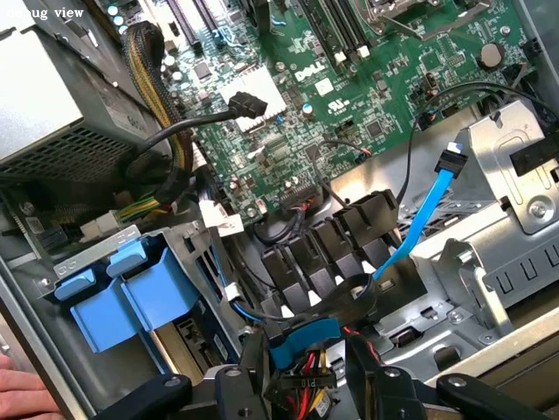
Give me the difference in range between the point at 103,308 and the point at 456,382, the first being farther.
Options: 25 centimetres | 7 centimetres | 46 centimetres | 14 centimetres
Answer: 7 centimetres
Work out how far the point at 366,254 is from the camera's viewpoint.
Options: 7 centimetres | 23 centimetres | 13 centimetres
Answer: 23 centimetres
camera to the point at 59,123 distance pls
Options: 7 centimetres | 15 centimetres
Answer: 15 centimetres
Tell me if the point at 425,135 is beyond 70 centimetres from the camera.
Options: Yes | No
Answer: No
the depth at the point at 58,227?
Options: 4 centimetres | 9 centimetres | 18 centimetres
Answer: 18 centimetres
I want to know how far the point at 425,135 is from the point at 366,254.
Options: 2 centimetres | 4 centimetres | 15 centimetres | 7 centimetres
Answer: 15 centimetres
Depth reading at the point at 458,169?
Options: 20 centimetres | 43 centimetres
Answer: 20 centimetres
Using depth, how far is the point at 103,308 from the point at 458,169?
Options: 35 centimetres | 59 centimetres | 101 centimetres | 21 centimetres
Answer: 21 centimetres
